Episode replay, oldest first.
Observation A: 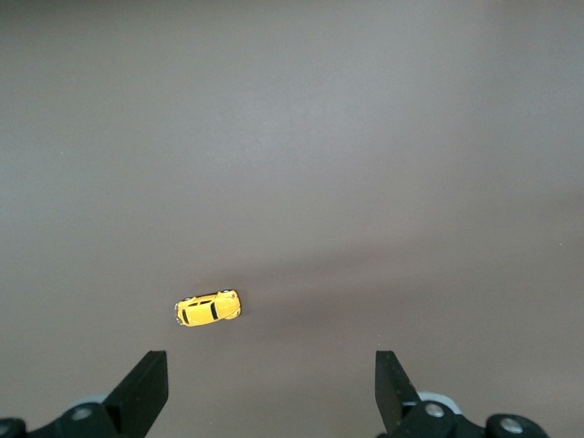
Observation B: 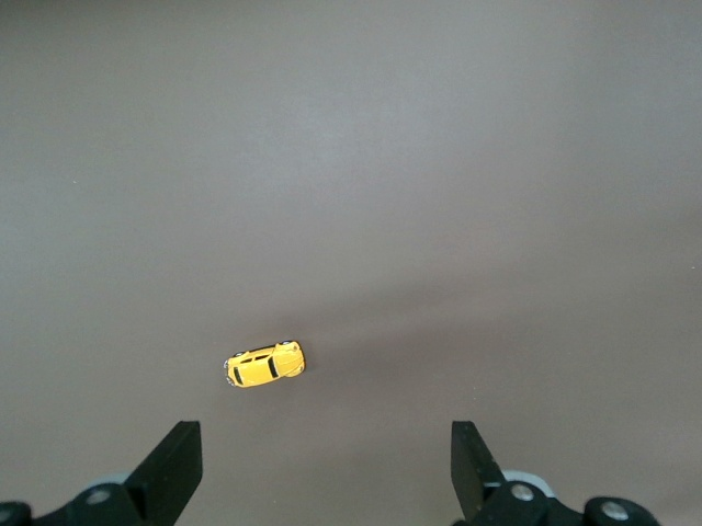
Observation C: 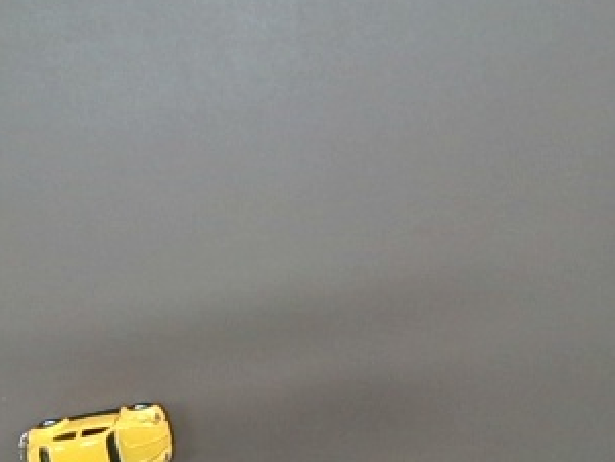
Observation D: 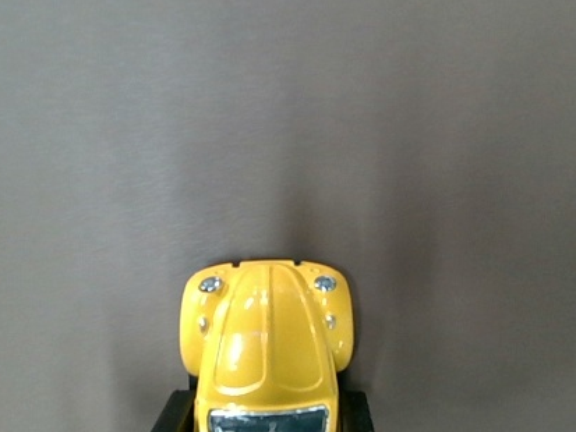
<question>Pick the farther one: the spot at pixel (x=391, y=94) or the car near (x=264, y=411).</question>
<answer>The spot at pixel (x=391, y=94).</answer>
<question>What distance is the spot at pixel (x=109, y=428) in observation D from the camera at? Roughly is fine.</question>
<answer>16 centimeters.</answer>
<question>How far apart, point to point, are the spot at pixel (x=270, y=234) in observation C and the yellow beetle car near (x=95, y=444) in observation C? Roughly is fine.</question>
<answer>19 centimeters.</answer>
